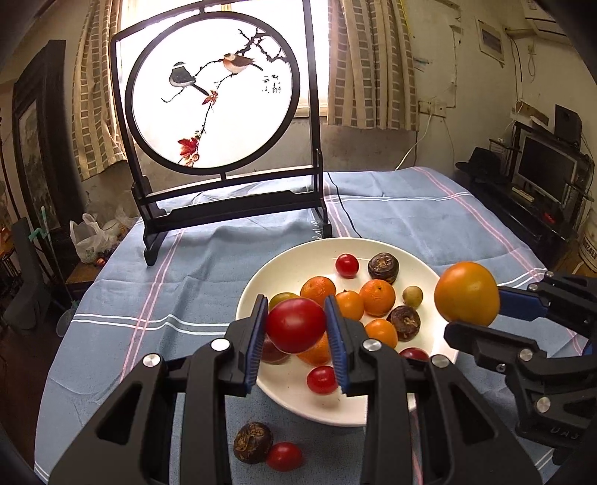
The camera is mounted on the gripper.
### From the red tomato at pixel (296, 325), how far is the blue cloth at pixel (186, 298)?
24.7 cm

### To grasp the red tomato, what opening width is needed?
3.0 cm

### How much is the distance from the framed round bird screen at pixel (216, 112) to the white plate at pixel (299, 403)?
40.5 cm

### Nearer to camera: the white plate, or the red tomato?
the red tomato

### Tell me the distance from the viewpoint to the framed round bird screen.
31.3 cm

